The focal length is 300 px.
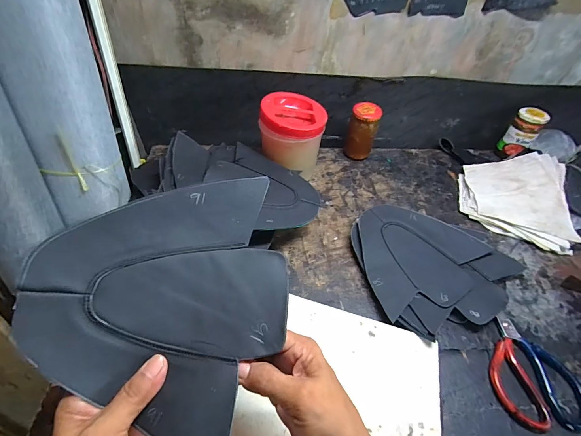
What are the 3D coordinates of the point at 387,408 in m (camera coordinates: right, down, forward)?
(0.109, 0.215, 0.340)

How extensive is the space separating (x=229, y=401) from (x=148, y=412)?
62mm

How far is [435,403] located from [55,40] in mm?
643

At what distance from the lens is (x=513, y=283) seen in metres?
0.49

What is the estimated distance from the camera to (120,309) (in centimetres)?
23.6

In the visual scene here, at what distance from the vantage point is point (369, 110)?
62.4cm

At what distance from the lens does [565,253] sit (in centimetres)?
53.5

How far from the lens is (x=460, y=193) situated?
628 mm

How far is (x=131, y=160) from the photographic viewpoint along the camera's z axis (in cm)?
60.5

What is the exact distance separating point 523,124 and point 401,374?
0.62 metres

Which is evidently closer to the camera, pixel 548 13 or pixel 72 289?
pixel 72 289

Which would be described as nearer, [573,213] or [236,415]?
[236,415]

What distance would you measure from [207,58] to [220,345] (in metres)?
0.59

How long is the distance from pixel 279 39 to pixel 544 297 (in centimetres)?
64.9

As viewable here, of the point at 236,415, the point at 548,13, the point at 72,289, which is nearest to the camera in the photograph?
the point at 72,289

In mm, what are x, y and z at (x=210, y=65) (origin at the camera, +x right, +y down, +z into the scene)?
(-167, -319, 628)

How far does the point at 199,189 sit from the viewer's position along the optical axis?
273 mm

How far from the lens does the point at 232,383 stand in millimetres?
217

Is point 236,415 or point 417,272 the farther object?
point 417,272

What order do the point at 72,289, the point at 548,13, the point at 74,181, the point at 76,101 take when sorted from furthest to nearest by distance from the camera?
1. the point at 548,13
2. the point at 74,181
3. the point at 76,101
4. the point at 72,289

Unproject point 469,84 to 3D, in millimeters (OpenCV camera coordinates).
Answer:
(392, -293, 660)

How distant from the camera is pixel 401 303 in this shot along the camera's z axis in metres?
0.43

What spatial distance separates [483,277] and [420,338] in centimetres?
17.3
